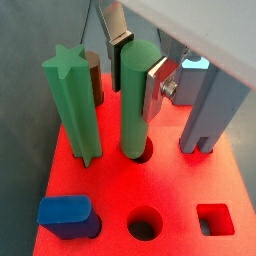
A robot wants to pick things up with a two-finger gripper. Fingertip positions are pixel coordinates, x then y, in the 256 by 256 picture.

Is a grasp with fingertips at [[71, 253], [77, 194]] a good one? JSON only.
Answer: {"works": true}

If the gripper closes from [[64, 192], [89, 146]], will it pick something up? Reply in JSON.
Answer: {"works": false, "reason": "finger_hits_object"}

